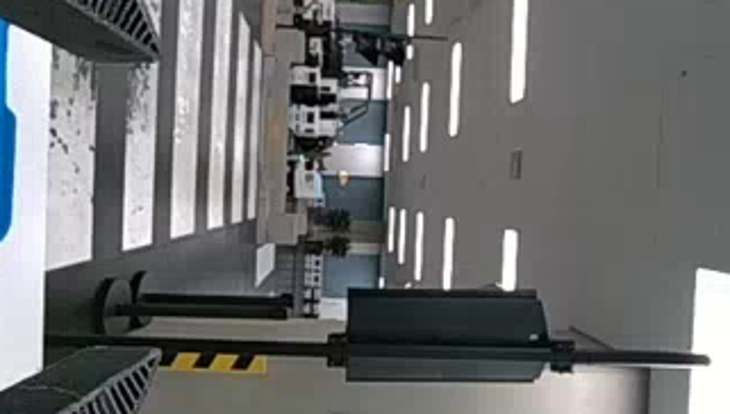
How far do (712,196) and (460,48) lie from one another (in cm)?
462.9

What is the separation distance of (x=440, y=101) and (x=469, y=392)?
5599mm

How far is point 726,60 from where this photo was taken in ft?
6.766

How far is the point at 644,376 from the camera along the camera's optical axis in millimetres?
2414

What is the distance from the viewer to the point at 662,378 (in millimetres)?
2339

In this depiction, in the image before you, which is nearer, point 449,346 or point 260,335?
point 449,346

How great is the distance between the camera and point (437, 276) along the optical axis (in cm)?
721.8

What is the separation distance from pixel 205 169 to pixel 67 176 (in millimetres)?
1995

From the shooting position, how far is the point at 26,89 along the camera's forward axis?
1.799 feet

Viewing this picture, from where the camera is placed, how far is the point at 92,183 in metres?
2.118

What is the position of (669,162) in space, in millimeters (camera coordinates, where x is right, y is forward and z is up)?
(1437, 2379, 211)

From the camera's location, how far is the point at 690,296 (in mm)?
2219

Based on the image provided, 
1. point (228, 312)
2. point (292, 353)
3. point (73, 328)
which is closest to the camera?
point (292, 353)

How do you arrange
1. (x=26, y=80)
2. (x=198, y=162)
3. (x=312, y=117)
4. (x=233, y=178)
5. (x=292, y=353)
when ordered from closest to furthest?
(x=26, y=80) → (x=292, y=353) → (x=198, y=162) → (x=233, y=178) → (x=312, y=117)

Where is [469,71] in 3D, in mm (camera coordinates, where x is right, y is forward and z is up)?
(1229, 5869, 1605)

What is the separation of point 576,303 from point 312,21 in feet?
19.502

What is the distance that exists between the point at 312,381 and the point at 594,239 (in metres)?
1.874

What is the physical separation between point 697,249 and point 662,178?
398 mm

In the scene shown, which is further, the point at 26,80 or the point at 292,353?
the point at 292,353

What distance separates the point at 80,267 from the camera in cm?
204.2

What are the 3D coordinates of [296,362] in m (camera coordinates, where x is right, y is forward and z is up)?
(-0.327, 2.336, -0.743)

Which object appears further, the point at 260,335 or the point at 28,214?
the point at 260,335

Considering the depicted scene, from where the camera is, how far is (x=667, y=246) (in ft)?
7.824
